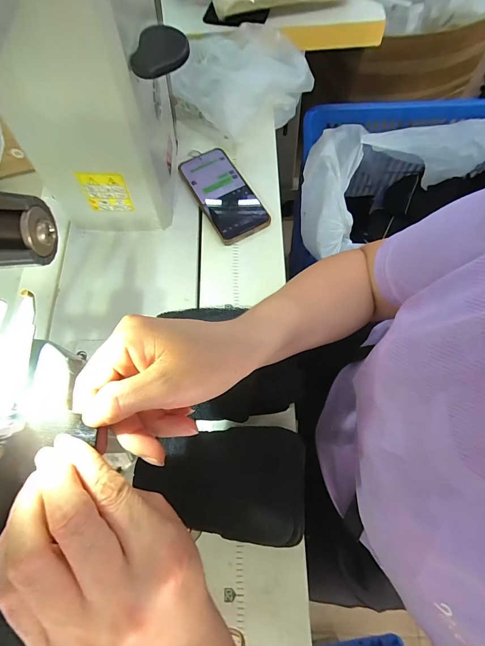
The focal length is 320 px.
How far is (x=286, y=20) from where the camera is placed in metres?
0.536

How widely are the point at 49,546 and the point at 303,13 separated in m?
0.759

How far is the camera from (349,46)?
0.564m

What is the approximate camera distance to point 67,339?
37.8cm

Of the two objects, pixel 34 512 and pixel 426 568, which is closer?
pixel 34 512

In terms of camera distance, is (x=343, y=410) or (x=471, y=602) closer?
(x=471, y=602)

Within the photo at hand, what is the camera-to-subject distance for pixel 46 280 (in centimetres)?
39.9

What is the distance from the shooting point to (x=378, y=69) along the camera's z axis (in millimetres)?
875

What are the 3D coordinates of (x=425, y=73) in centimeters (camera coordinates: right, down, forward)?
(53.5, -73.1, 93.0)

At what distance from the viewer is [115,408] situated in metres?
0.170

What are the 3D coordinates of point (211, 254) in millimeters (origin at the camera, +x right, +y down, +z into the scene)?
(-42, -95, 436)

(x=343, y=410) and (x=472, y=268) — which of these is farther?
(x=343, y=410)

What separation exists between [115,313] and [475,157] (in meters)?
0.782

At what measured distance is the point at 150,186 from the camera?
1.197ft

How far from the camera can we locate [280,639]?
290 mm

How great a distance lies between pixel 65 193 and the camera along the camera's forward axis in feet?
1.209

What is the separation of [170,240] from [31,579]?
38.3 centimetres

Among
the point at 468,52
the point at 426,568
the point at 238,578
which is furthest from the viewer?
the point at 468,52

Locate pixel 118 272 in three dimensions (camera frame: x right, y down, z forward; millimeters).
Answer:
(-162, -66, 416)

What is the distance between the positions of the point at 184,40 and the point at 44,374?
29.0 centimetres

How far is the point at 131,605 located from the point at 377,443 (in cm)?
17.6

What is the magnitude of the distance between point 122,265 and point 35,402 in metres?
0.264

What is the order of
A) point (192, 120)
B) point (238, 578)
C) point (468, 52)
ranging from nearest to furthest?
point (238, 578)
point (192, 120)
point (468, 52)
